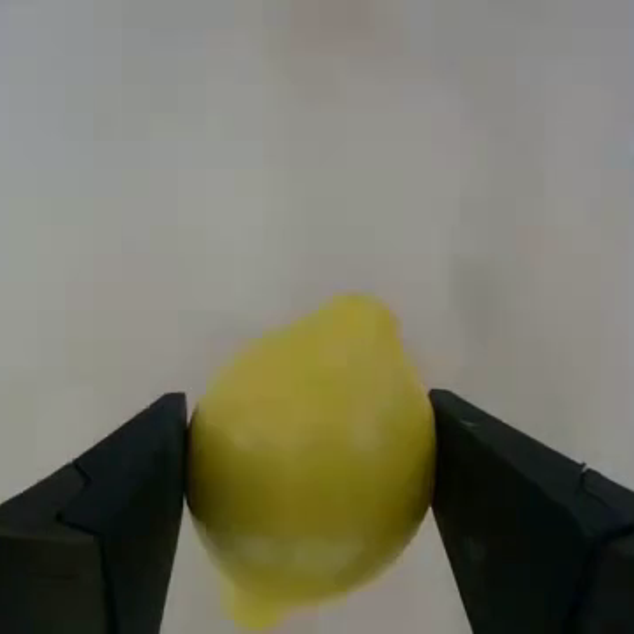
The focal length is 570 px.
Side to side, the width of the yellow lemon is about four centimetres.
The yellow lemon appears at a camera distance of nine centimetres.
